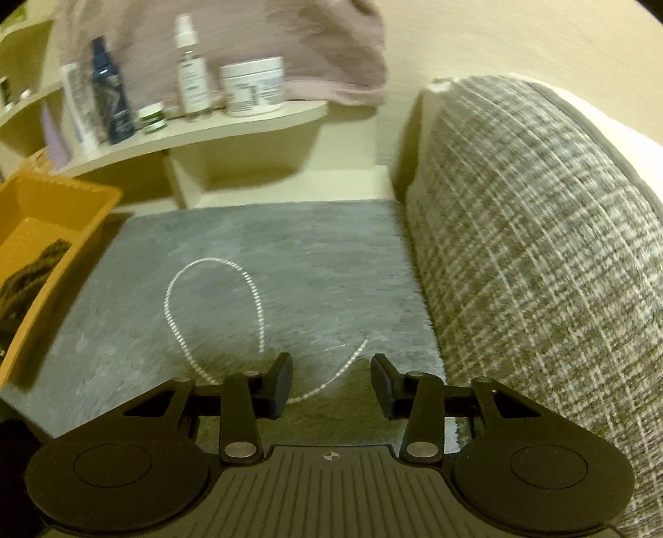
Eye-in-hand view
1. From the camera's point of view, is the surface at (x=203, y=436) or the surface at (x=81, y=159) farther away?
the surface at (x=81, y=159)
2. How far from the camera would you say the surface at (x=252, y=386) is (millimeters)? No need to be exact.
I'd say 90 millimetres.
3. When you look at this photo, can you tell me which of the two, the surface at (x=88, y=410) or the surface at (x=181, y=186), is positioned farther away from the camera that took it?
I'd go with the surface at (x=181, y=186).
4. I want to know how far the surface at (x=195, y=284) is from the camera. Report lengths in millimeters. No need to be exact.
Around 243 millimetres.
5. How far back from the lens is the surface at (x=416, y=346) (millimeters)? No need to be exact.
Close to 183 millimetres.
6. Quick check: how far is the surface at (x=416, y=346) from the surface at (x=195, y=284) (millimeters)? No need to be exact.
Looks like 178 millimetres.
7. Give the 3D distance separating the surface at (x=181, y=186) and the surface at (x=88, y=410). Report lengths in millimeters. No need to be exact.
249 millimetres or so.
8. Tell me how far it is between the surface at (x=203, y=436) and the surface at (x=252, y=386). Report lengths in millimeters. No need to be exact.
Somewhere around 99 millimetres.
